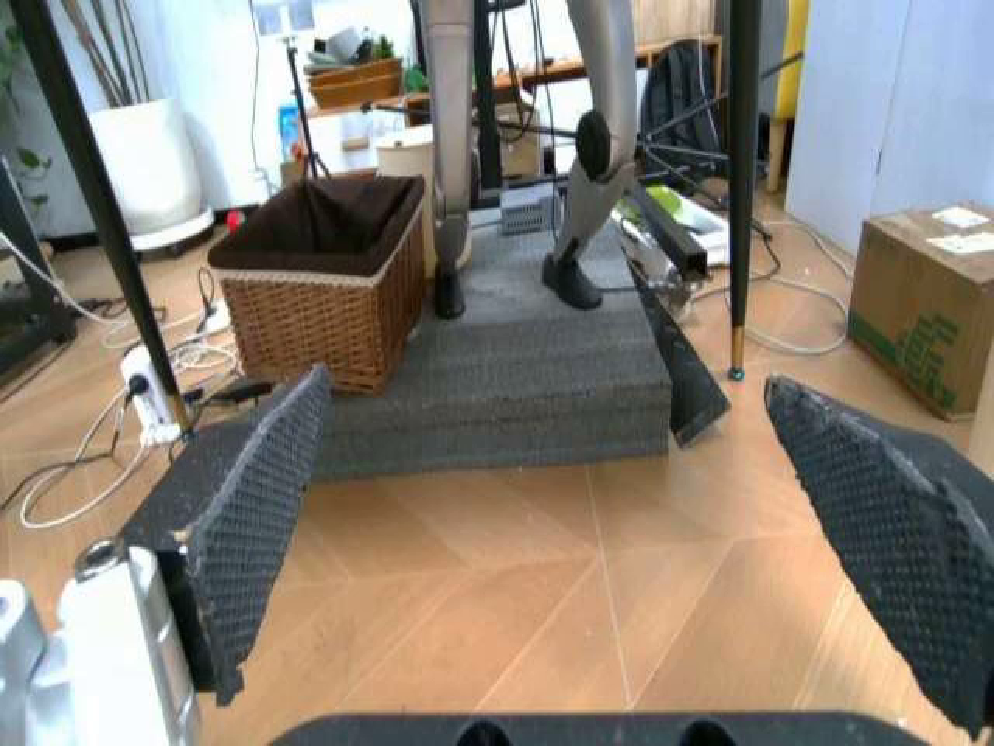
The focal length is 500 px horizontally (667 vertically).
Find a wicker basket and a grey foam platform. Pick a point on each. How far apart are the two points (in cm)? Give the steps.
Wicker basket: at (319, 271), depth ≈ 88.8 cm
Grey foam platform: at (497, 375), depth ≈ 96.4 cm
Difference across the image ≈ 34.6 cm
Depth difference = 96.4 - 88.8 = 7.6 cm
Straight-line distance = √(difference across the image² + depth difference²) = √(34.6² + 7.6²) = 35.4 cm
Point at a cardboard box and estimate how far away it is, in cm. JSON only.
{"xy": [924, 305], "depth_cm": 90.4}
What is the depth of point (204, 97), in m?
2.411
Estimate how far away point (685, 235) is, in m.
1.265
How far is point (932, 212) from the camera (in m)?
1.030
